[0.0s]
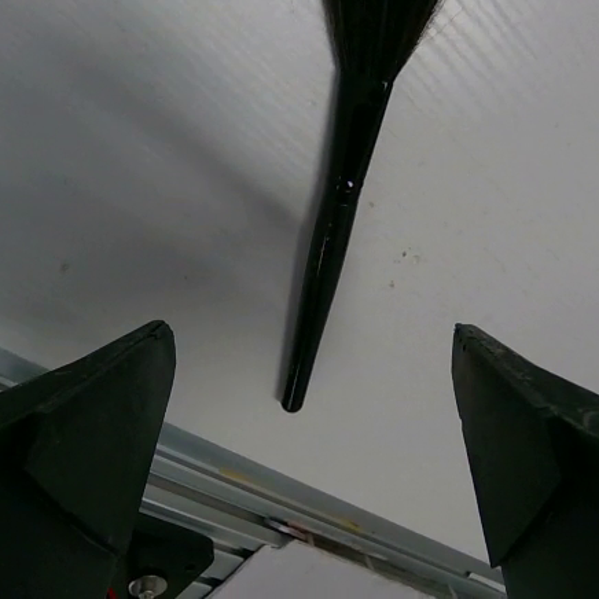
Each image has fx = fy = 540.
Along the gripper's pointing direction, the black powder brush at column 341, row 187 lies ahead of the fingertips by 7.1 cm.
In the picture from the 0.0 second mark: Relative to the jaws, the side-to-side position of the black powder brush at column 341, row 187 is 0.9 cm to the right.
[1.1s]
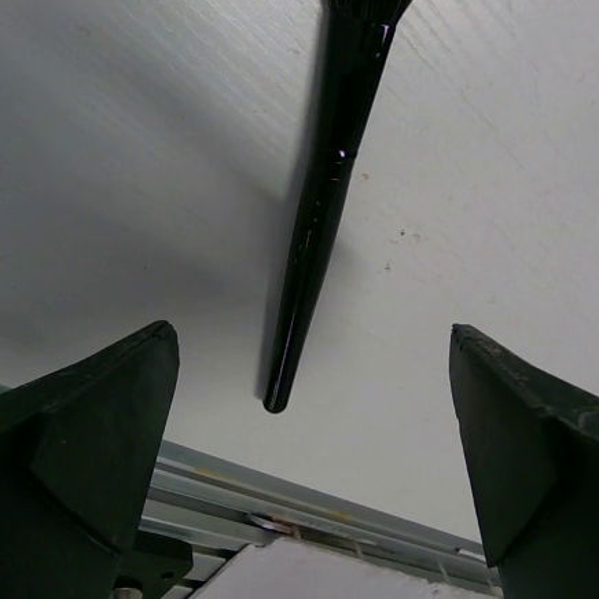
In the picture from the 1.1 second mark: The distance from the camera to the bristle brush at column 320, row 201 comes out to 17.2 cm.
